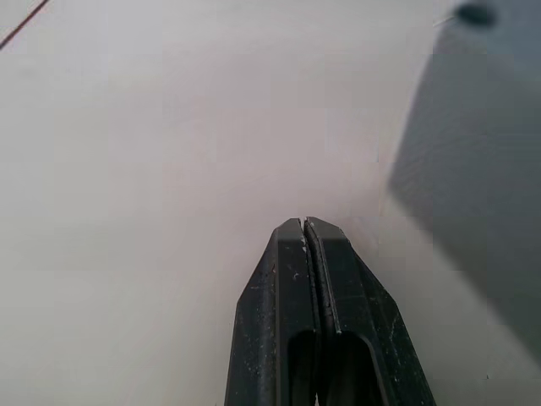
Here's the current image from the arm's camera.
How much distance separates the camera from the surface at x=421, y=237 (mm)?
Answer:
97
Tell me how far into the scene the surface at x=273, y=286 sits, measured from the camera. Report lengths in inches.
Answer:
2.6
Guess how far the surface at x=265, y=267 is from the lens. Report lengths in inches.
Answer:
2.9
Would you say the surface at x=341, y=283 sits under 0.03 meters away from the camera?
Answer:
No.
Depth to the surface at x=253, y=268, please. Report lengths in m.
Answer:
0.092
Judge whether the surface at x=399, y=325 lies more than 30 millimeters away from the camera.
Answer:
Yes.
